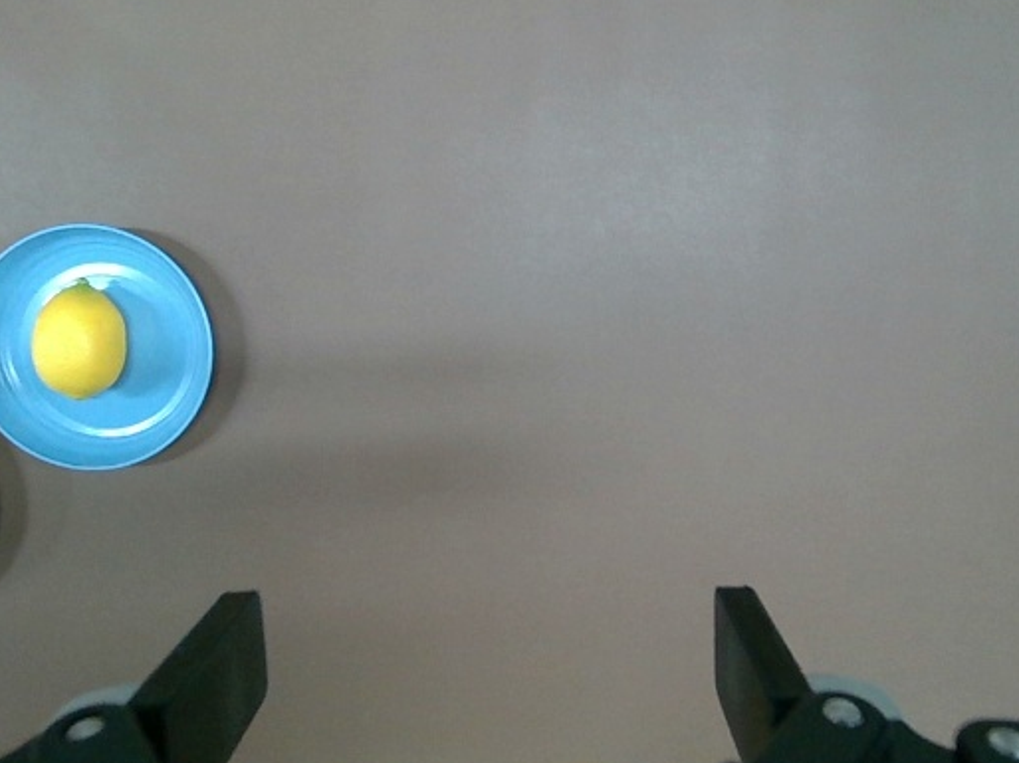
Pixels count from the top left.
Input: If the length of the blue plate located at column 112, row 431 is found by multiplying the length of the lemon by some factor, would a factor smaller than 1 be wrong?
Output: yes
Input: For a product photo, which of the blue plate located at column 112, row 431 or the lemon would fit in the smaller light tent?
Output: the lemon
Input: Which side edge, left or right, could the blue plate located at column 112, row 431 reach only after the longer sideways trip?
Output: right
